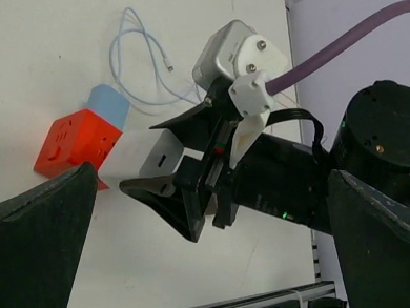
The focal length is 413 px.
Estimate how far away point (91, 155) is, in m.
0.39
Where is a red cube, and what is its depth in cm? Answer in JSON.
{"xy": [72, 141], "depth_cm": 38.0}
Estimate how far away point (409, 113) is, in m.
0.22
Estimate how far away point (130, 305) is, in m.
0.46
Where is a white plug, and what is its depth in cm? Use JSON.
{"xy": [143, 158], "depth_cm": 34.0}
